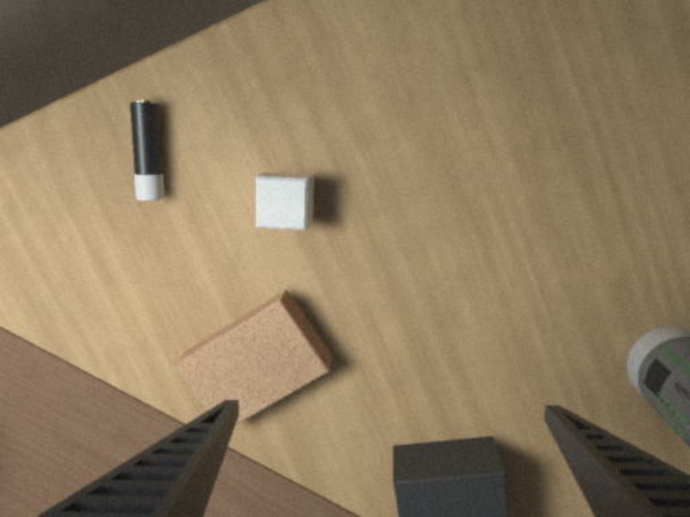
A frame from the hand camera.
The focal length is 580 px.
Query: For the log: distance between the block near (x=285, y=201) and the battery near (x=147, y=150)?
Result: 78 millimeters
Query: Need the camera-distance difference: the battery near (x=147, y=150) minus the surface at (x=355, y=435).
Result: -45 millimeters
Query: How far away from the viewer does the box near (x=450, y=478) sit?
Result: 303 millimeters
